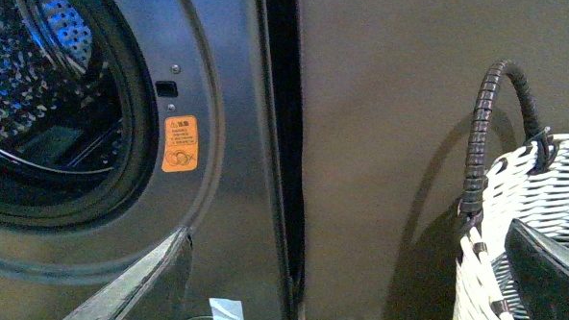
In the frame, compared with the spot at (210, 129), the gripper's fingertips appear lower.
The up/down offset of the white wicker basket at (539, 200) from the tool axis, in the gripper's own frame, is 5.9 in down.
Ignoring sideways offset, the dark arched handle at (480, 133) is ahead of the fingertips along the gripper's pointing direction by 4.7 in.
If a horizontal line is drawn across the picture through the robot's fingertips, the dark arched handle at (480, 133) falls above it.
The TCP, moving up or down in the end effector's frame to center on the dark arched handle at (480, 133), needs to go 1.3 in down.
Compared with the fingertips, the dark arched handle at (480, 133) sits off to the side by 3.6 in to the right.
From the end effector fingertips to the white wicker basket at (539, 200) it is 12.9 in.
